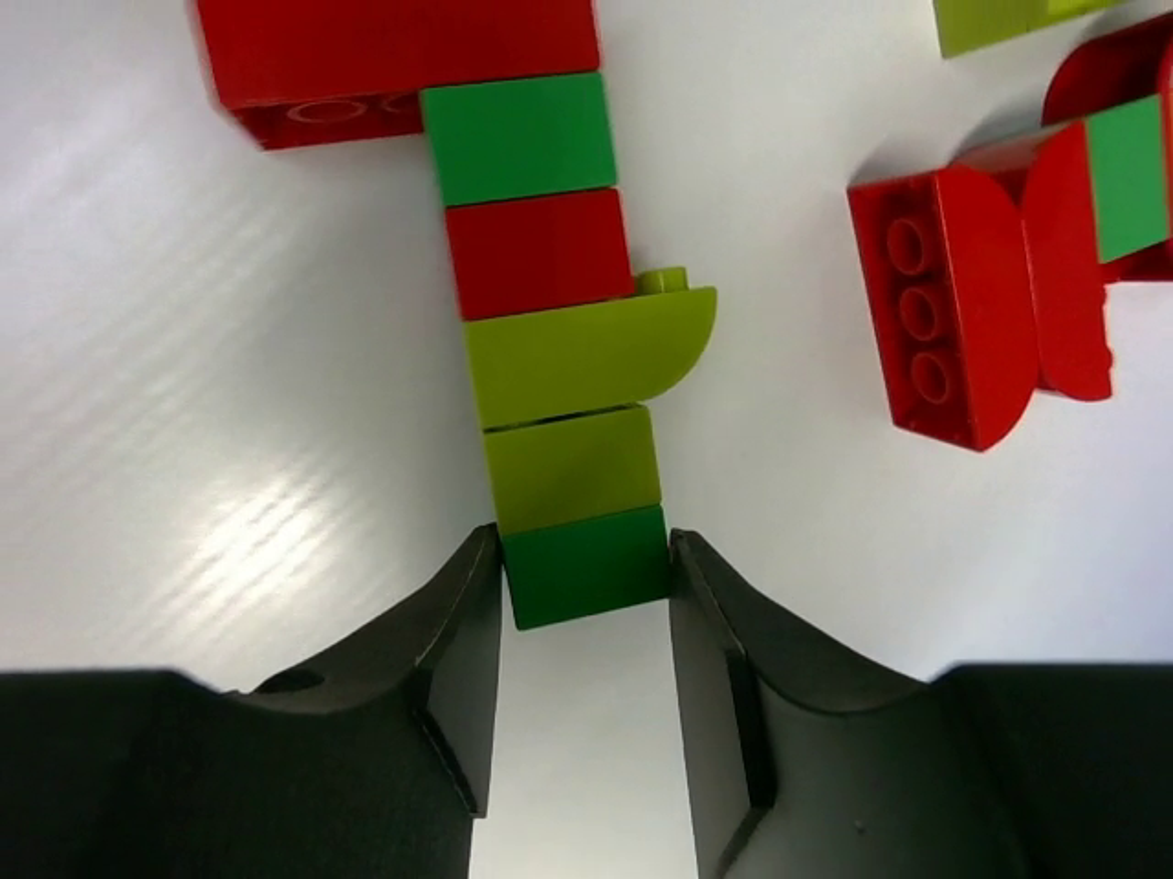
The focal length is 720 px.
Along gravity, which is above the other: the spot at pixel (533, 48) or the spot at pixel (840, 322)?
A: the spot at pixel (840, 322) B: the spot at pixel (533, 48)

B: the spot at pixel (533, 48)

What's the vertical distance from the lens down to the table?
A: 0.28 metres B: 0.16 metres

B: 0.16 metres

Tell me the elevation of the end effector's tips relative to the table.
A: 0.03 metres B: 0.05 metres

A: 0.03 metres

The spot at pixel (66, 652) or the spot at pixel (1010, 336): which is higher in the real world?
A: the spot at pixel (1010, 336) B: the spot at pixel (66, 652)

A: the spot at pixel (1010, 336)

